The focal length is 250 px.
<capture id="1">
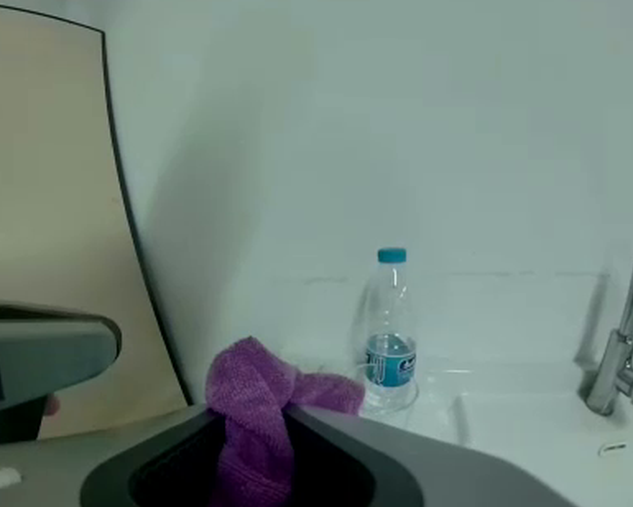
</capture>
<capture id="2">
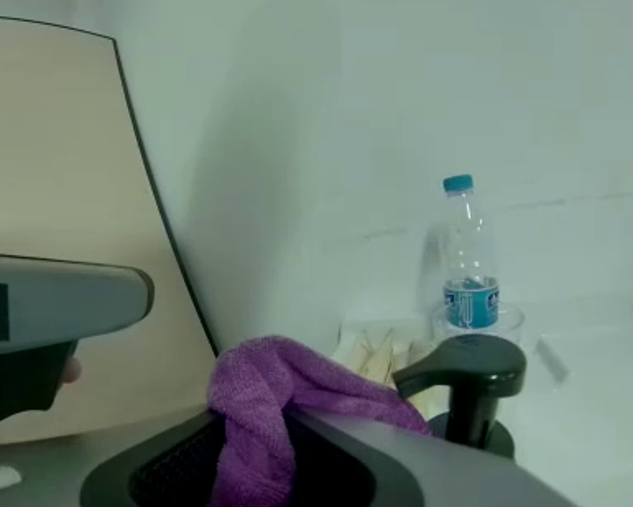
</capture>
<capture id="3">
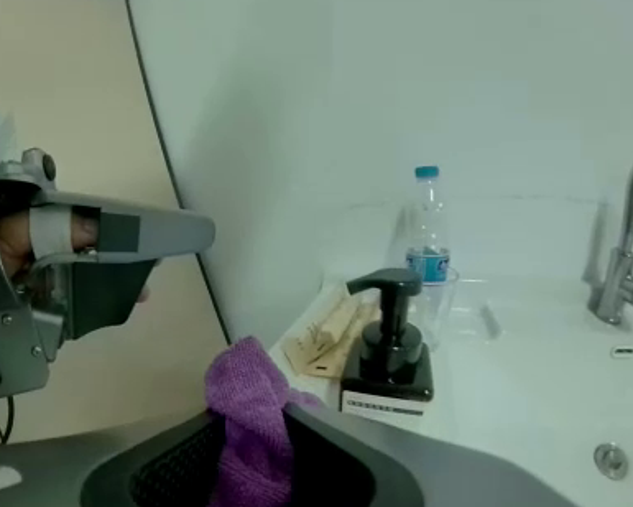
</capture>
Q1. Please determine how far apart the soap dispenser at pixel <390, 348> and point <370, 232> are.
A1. Roughly 30.4cm.

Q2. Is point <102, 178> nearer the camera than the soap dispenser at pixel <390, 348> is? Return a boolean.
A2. False

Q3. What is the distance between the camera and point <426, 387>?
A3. Roughly 14.9cm.

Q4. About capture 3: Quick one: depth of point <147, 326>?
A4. Roughly 42.1cm.

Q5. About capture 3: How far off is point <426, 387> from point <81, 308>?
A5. Roughly 23.0cm.

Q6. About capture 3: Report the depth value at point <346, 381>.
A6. Roughly 16.3cm.

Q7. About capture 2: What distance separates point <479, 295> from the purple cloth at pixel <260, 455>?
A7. Roughly 26.0cm.

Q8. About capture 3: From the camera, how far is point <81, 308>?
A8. Roughly 10.8cm.

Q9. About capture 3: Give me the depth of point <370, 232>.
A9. Roughly 44.8cm.

